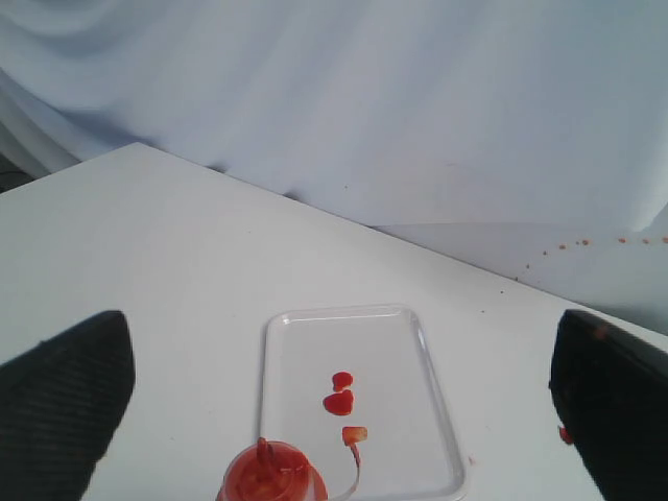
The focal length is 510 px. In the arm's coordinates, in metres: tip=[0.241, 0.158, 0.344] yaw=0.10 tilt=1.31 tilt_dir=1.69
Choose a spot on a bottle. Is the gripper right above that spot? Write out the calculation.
Bottle: at (272, 475)
Going straight down, the gripper lands: below the picture
Gap right in the picture ~ -0.040 m
Gap up in the picture ~ 0.082 m
Picture right, in the arm's axes = (cos(yaw), sin(yaw)) = (cos(0.10), sin(0.10)) = (0.995, 0.100)
Picture up, in the arm's axes = (-sin(yaw), cos(yaw)) = (-0.100, 0.995)
Move = gap right * picture right + gap up * picture up = -0.040 * (0.995, 0.100) + 0.082 * (-0.100, 0.995) = (-0.048, 0.078) m
Goal = tip + move = (0.241, 0.158) + (-0.048, 0.078) = (0.193, 0.236) m
Length of the move = sqrt((-0.048)**2 + 0.078**2) = 0.092 m
Lined up (within 0.02 m)? 0.092 >= 0.02, so no
